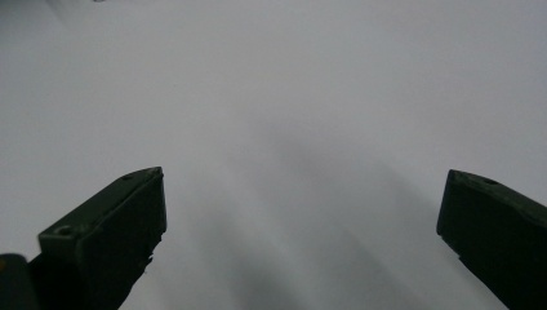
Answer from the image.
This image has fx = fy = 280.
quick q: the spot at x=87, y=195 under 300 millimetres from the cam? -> yes
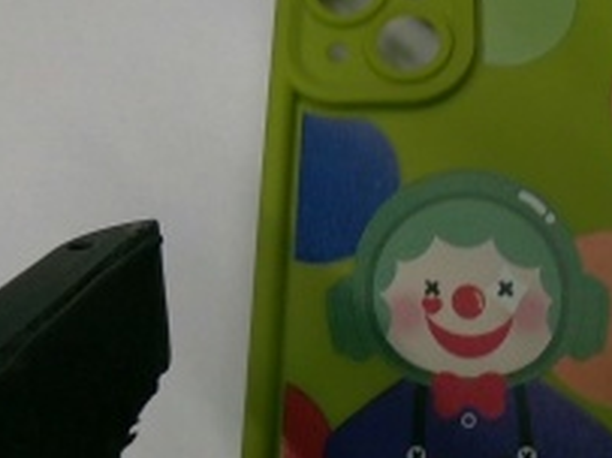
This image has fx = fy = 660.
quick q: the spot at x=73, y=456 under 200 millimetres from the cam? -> yes
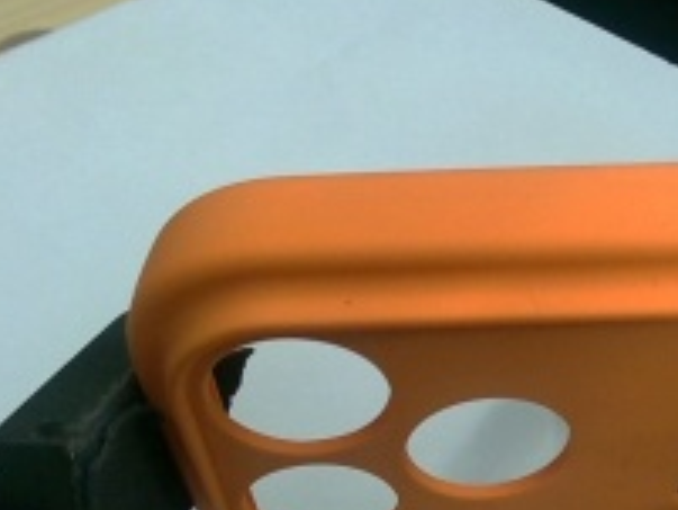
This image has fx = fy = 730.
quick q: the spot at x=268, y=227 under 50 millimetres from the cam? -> no
